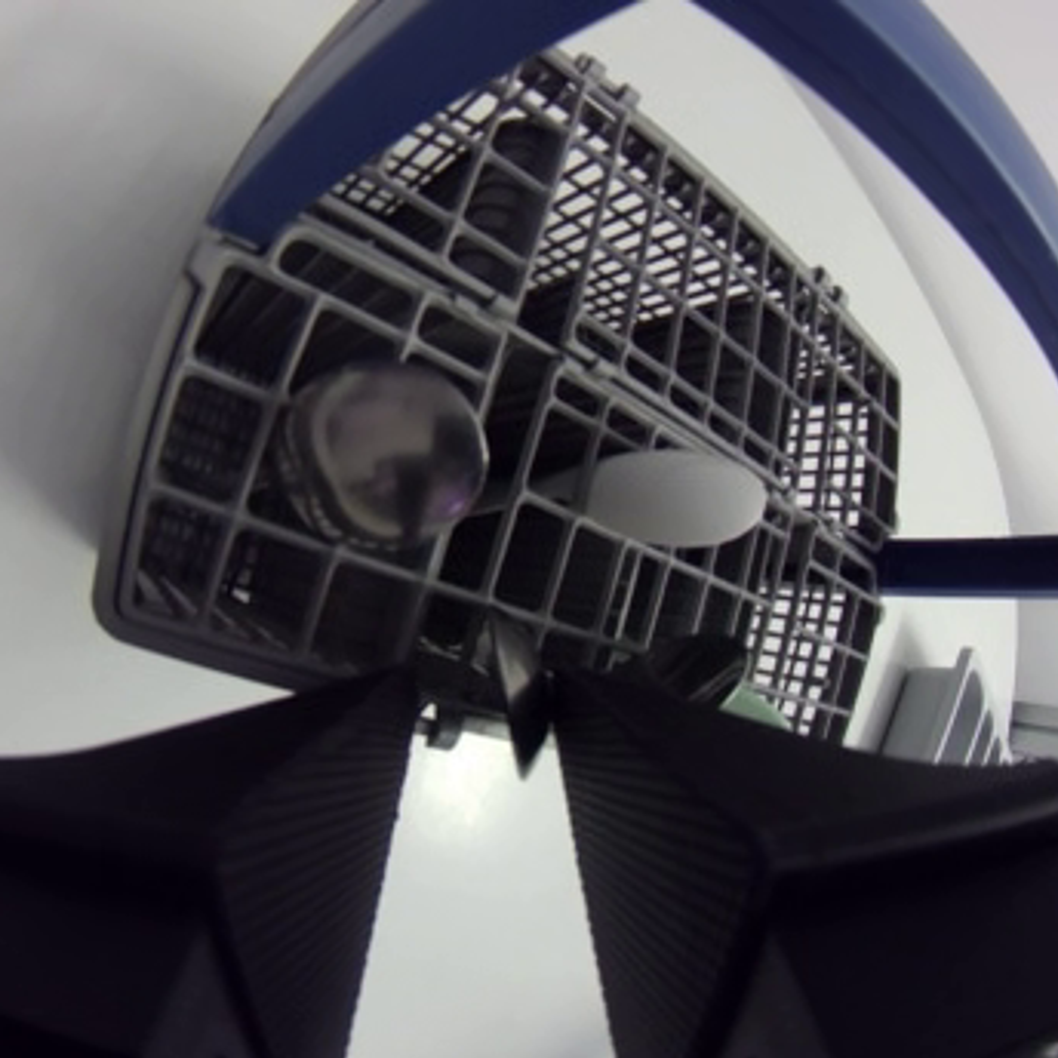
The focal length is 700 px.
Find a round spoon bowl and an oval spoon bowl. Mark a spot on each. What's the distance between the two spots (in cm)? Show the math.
Round spoon bowl: pixel (392, 456), depth ≈ 9.9 cm
Oval spoon bowl: pixel (675, 490), depth ≈ 12.4 cm
Gap in the image plane ≈ 4.8 cm
Depth gap = 12.4 − 9.9 = 2.5 cm
Straight-line distance = √(gap in the image plane² + depth gap²) = √(4.8² + 2.5²) = 5.4 cm
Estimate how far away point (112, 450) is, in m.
0.195
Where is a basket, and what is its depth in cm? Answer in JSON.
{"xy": [545, 339], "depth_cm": 13.3}
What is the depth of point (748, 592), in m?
0.167
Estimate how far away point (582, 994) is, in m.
0.295
